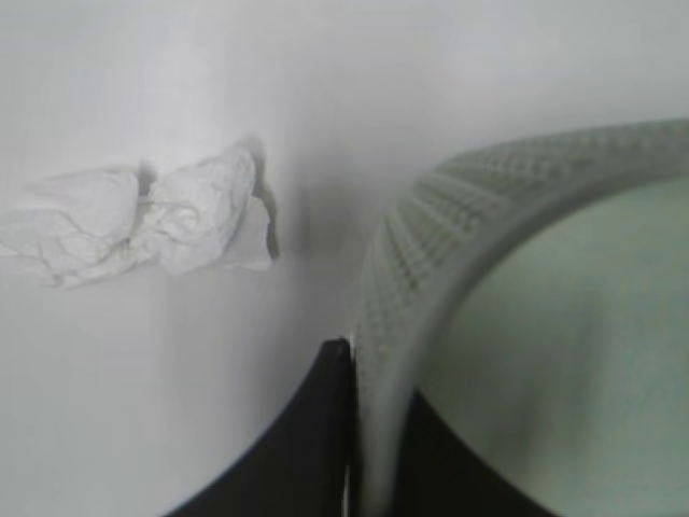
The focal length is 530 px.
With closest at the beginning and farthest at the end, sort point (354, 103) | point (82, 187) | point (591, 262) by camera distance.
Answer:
point (591, 262) < point (82, 187) < point (354, 103)

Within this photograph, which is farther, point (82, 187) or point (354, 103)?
point (354, 103)

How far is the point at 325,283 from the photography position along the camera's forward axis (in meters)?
0.218

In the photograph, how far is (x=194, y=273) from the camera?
21.0 centimetres

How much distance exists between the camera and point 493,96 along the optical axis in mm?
209

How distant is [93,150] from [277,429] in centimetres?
15.2

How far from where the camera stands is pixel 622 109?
8.52 inches

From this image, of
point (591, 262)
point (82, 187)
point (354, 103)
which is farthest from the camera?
point (354, 103)

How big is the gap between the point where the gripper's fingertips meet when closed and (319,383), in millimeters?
26

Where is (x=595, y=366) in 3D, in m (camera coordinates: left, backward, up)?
(-0.073, -0.158, -0.037)

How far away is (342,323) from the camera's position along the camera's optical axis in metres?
0.223

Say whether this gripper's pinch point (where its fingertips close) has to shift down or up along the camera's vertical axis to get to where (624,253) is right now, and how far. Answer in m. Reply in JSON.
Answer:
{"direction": "up", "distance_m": 0.029}

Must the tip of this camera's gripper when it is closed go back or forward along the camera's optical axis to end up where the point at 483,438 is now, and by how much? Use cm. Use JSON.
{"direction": "forward", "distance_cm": 3.7}

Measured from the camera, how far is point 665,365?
159 mm

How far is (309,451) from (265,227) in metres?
0.120

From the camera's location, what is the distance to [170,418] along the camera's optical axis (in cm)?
22.2

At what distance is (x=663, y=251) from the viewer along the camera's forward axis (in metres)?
0.153

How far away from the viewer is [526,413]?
0.158 metres

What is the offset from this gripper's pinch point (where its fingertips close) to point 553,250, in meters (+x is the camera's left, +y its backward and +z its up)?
(-0.056, -0.031, 0.030)

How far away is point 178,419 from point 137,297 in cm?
5.5

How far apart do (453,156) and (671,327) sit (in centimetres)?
9.7

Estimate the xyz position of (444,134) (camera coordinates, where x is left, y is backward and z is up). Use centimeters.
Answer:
(-3.8, -21.1, 4.3)

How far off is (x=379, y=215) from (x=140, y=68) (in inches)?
4.09

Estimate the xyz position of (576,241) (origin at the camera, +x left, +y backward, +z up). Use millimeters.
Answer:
(-65, -151, 0)

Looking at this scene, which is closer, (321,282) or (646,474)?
(646,474)

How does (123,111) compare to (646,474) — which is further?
(123,111)

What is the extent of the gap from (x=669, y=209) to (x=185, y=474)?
0.208 meters
